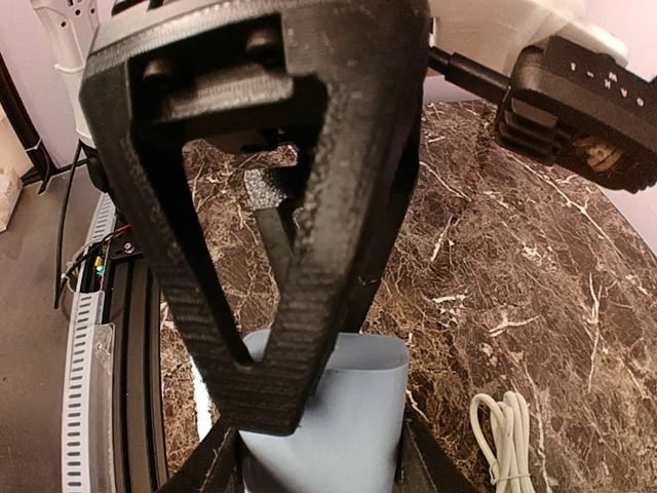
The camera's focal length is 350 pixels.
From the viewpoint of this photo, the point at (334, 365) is 7 centimeters away.
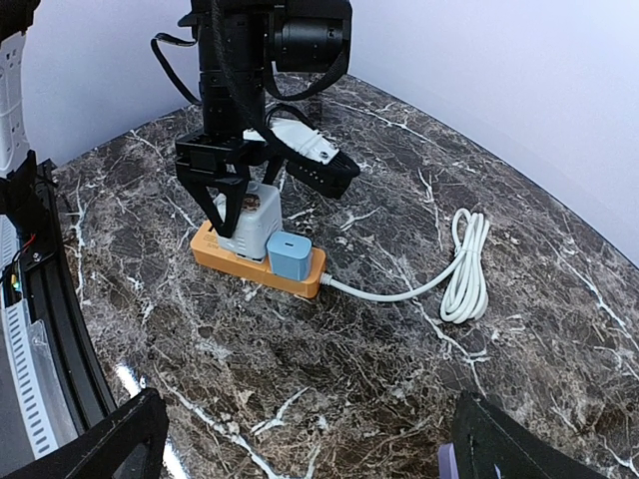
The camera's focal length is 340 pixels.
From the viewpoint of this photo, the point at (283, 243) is 34 centimeters away.
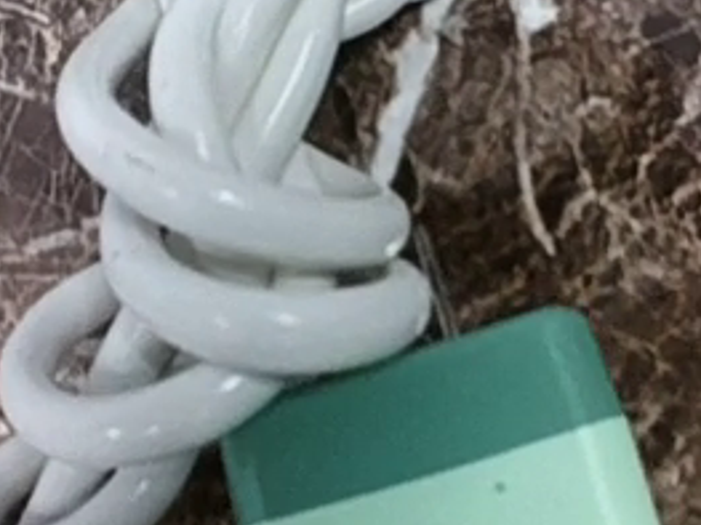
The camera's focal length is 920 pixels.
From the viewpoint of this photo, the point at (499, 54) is 13 centimeters away.
